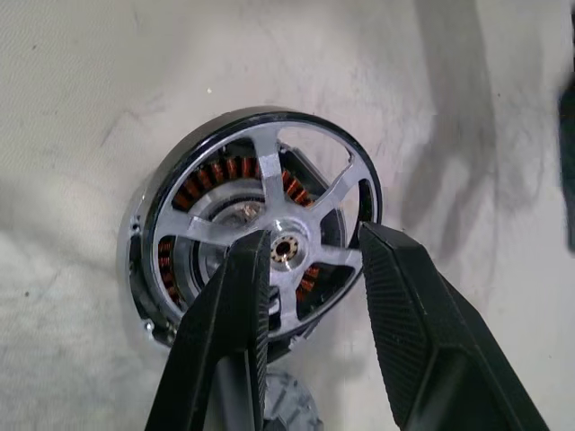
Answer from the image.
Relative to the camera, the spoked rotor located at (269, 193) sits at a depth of 10.9cm.
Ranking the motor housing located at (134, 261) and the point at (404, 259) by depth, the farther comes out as the motor housing located at (134, 261).
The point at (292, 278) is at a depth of 11.6cm.
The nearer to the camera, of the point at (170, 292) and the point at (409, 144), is the point at (170, 292).
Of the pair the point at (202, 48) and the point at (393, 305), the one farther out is the point at (202, 48).
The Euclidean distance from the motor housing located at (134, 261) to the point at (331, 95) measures 12.7cm.
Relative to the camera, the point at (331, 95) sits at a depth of 18.4cm.
